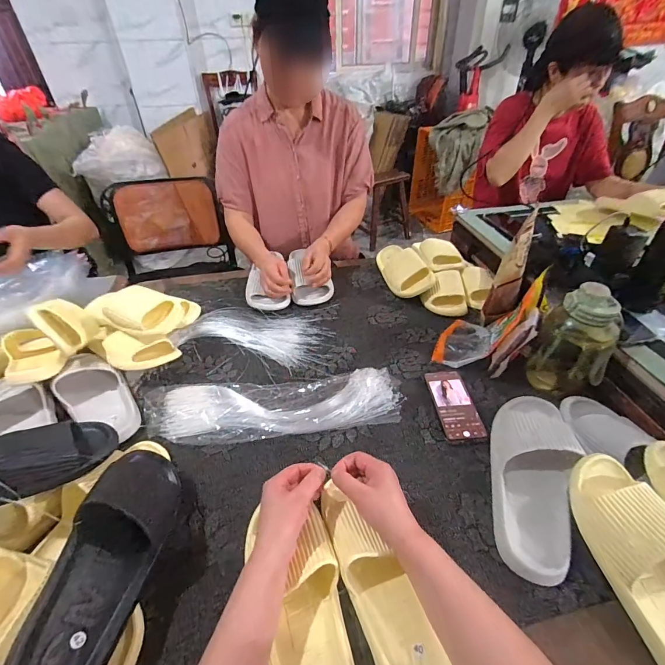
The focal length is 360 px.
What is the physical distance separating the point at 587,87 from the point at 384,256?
74.2 centimetres

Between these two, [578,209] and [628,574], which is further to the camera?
[578,209]

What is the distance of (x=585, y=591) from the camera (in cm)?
43.8

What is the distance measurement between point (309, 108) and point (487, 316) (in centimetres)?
73.4

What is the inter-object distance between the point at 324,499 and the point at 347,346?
355mm

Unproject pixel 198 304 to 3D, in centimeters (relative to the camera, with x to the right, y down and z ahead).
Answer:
(-33.1, -6.8, 88.0)

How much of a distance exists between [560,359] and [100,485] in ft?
2.42

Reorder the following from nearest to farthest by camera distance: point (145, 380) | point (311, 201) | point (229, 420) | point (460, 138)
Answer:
point (229, 420) → point (145, 380) → point (311, 201) → point (460, 138)

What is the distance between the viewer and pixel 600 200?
3.662 ft

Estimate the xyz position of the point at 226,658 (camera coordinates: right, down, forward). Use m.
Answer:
(-0.100, 0.305, 0.335)

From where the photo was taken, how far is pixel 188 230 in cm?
258.9

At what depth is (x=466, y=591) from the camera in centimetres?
38.3

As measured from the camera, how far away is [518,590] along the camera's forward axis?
1.463ft

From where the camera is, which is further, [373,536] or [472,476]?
[472,476]

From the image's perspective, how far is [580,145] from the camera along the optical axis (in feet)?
4.13

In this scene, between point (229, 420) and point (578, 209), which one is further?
point (578, 209)

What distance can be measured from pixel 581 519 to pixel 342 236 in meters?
0.82

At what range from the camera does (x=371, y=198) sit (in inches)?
96.35

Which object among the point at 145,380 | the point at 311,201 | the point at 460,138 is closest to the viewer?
the point at 145,380

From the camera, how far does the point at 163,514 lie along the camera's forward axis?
47.0 cm

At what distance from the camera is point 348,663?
381mm

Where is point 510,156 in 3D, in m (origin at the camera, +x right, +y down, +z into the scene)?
(0.561, -0.558, 1.130)

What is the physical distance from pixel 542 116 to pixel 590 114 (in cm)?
29.3
